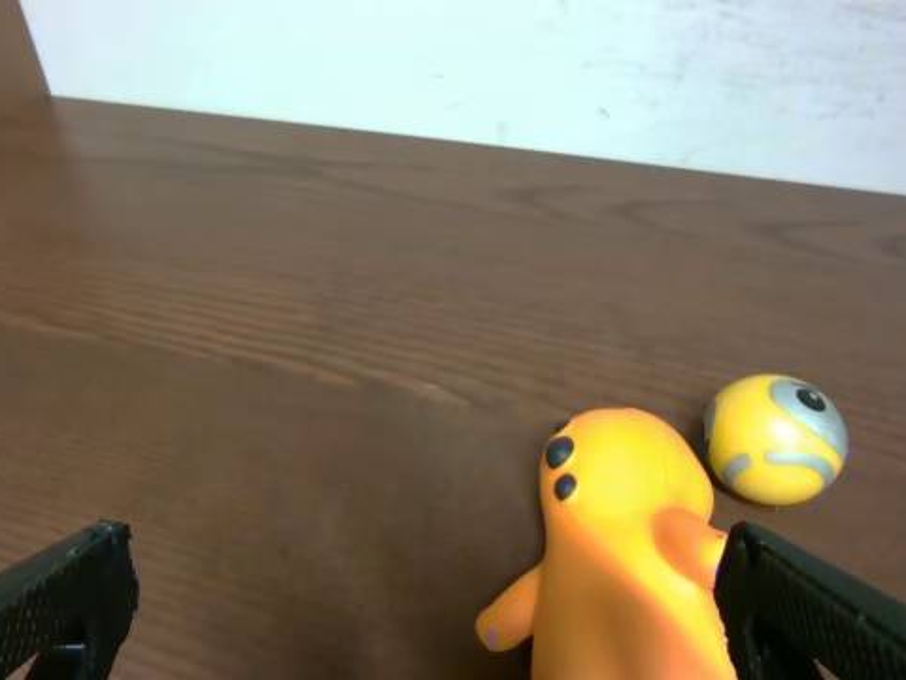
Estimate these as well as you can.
(1) Suppose the picture is drawn on a screen starting at its bottom row. Which shows up first, the yellow ball or the orange toy?
Solution: The orange toy
(2) If the camera panned right, would the orange toy's distance from the centre of the view grow?
Solution: No
(3) If the robot clears objects from right to left in the image, which does it pick first, the orange toy or the yellow ball?
Solution: The yellow ball
(4) Compared with the orange toy, does the yellow ball have more room between it and the photo's bottom edge?
Solution: Yes
(5) If a hook dragged the yellow ball horizontally until it reached the nearer side edge of the picture, would it move right or left?
Solution: Right
